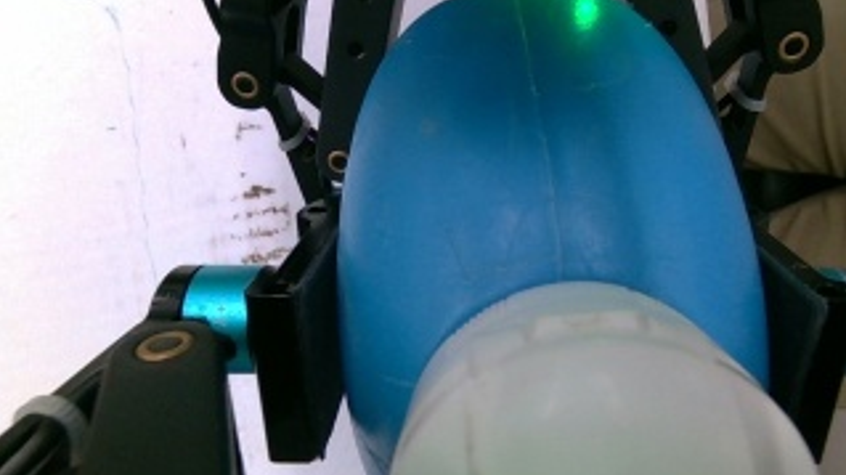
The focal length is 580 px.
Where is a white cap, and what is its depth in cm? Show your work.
Position in the image: (603, 433)
Opposite edges: (412, 411), (778, 411)
Span in pixels = 778 - 412 = 366 px
Real span ≈ 3.7 cm
Distance from the camera = focal length * real span / span in pixels = 580 * 3.7 / 366 = 5.9 cm
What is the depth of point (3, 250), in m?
0.305
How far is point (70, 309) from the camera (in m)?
0.306
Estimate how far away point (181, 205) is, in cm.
30.1
